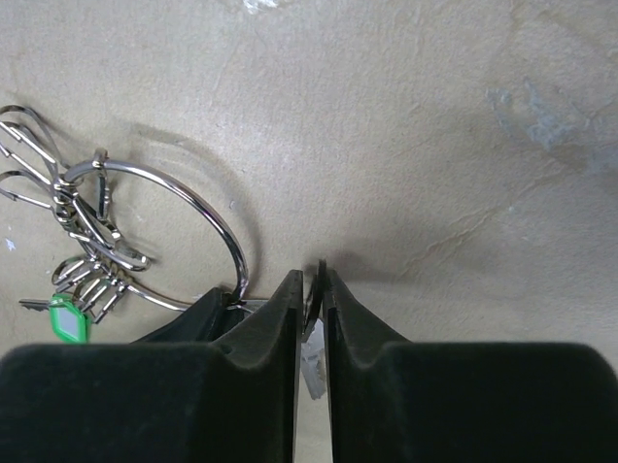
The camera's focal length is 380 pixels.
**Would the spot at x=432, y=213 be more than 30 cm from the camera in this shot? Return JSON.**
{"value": false}

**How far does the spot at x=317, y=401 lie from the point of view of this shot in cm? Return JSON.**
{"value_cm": 20}

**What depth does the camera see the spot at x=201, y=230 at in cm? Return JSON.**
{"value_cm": 16}

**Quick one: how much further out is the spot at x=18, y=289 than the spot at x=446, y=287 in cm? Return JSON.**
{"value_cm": 8}

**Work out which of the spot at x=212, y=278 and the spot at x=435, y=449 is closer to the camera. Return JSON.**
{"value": "spot at x=435, y=449"}

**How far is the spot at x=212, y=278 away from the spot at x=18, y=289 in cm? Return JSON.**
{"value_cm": 14}

